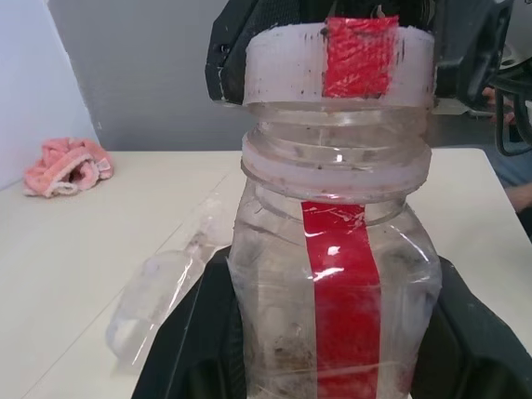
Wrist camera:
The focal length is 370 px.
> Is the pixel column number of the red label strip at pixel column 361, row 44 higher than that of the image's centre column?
yes
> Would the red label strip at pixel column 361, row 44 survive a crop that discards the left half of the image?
yes
